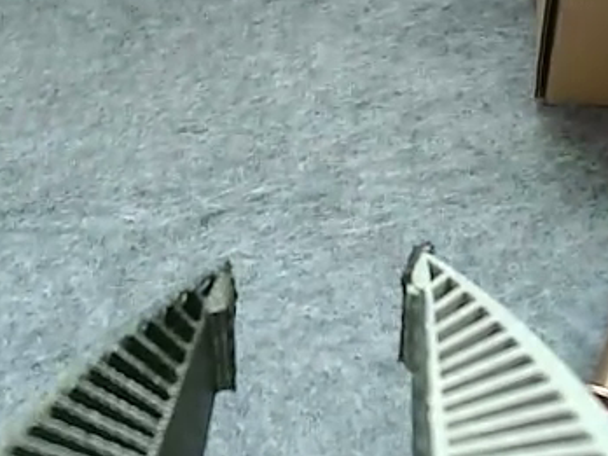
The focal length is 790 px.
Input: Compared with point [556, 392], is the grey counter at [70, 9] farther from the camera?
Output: yes
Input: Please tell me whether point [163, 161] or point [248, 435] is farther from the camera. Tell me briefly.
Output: It would be point [163, 161].
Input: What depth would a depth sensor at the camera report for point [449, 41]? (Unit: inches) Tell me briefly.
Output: I'd estimate 9.8 inches.
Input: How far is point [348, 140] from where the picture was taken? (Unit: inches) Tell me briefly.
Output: Roughly 9.3 inches.
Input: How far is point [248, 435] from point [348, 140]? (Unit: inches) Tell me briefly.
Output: About 3.6 inches apart.
